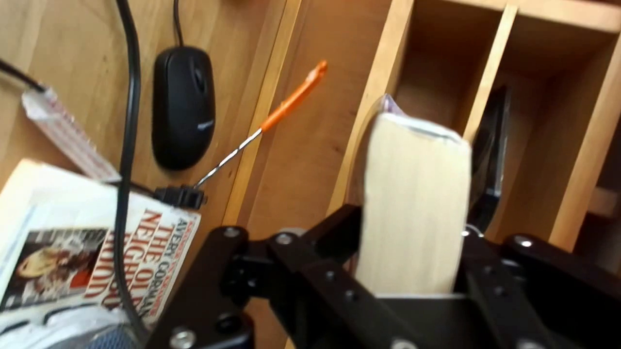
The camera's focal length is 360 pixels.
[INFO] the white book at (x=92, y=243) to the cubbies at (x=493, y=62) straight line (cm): 33.2
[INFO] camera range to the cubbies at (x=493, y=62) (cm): 29.2
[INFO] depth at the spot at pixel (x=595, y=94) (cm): 27.6
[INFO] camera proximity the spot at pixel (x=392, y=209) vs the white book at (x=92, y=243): spot at pixel (x=392, y=209)
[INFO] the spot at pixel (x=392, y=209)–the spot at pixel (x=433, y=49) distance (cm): 34.0
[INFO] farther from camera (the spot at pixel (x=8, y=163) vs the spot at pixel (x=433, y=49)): spot at pixel (x=433, y=49)
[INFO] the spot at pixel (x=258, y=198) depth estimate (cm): 48.0
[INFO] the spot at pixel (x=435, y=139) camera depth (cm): 12.9
